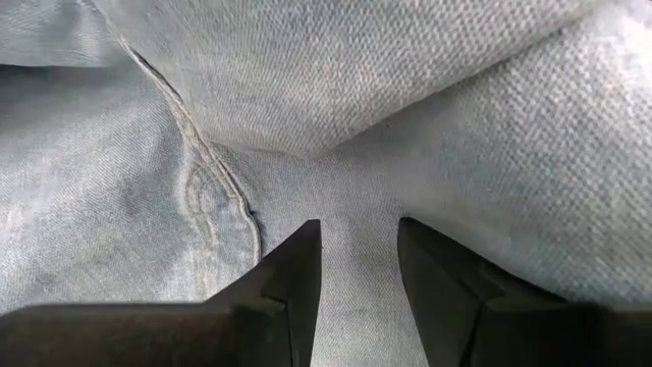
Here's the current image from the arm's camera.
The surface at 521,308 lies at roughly 5.4 cm from the camera.
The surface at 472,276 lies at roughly 6.6 cm from the camera.
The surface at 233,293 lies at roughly 6.1 cm from the camera.
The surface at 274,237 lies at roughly 13.6 cm from the camera.
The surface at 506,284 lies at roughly 6.3 cm from the camera.
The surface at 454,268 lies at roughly 7.0 cm from the camera.
